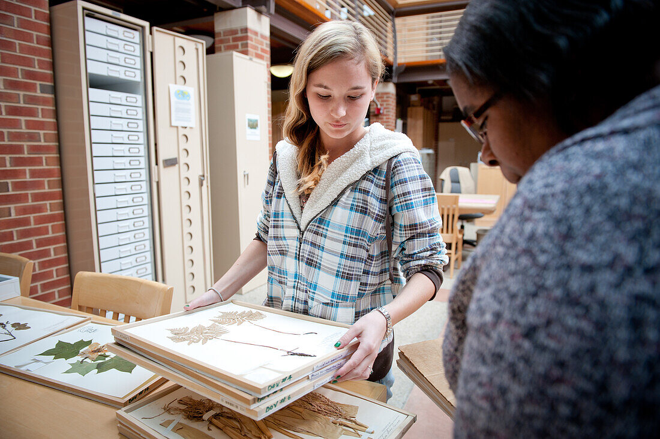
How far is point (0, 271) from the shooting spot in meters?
1.79

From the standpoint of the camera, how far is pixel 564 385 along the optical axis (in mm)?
288

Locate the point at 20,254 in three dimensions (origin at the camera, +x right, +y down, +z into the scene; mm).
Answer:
(-1856, 211, 2441)

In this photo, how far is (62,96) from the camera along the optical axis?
258 cm

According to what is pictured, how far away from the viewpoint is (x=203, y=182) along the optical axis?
3.61 metres

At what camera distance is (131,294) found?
59.1 inches

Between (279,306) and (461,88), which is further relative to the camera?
(279,306)

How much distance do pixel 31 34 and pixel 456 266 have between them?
4.96 meters

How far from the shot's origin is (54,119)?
2.62 meters

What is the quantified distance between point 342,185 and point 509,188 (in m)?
7.99

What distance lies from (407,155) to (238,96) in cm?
316

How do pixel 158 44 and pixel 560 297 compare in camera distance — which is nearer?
pixel 560 297

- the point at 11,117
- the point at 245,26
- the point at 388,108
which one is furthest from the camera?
the point at 388,108

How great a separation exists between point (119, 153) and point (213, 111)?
4.45ft

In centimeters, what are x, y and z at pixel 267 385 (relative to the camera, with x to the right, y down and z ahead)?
(-10, 26, 63)

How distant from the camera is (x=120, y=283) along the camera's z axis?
1.54 metres

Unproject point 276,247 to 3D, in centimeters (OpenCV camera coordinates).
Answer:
(-16, 9, 123)

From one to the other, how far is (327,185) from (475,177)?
9106 mm

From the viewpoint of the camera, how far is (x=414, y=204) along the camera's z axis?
106cm

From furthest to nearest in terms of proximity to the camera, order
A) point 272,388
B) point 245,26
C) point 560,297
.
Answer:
1. point 245,26
2. point 272,388
3. point 560,297

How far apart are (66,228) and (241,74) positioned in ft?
6.89

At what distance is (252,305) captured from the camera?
1.11 m

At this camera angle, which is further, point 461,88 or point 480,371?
point 461,88
